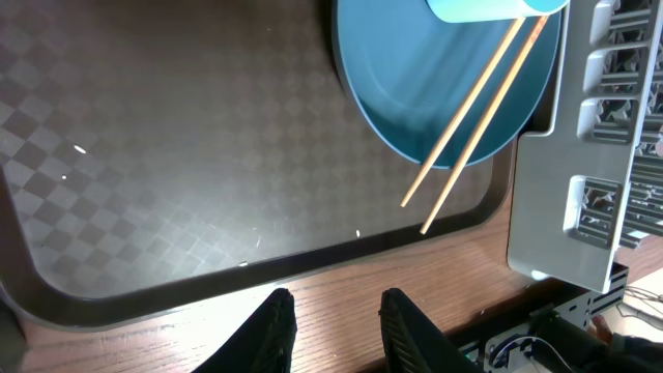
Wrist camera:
lateral and vertical gripper move to the round blue plate at column 412, row 57: 2.5 inches to the right, 1.8 inches up
lens-to-round blue plate at column 412, row 57 distance: 10.8 inches
